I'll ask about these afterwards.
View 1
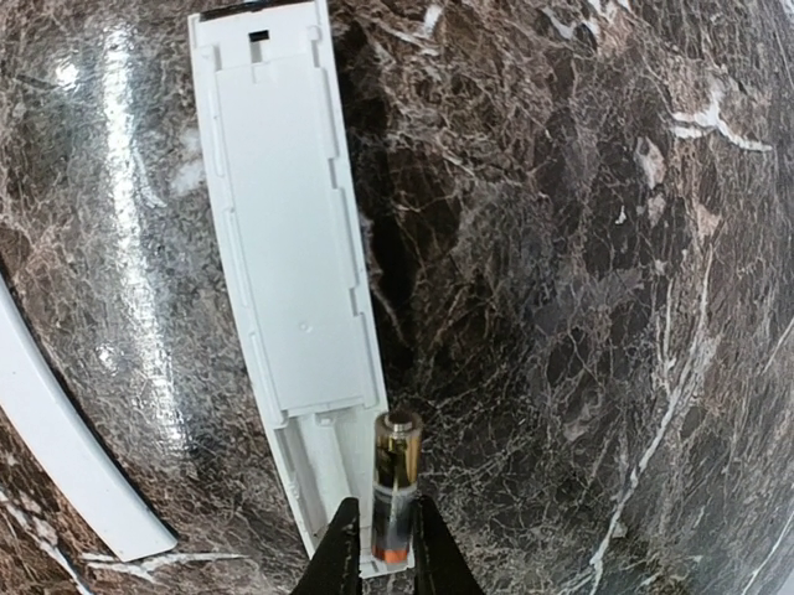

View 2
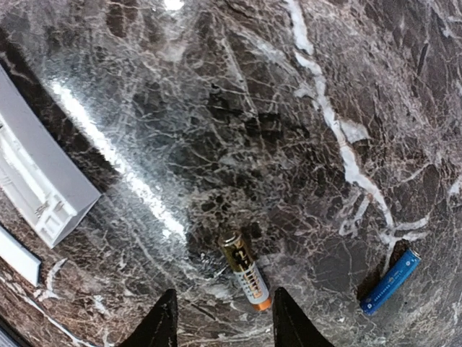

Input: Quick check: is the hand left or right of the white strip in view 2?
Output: Right
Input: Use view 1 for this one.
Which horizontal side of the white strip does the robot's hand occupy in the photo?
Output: Right
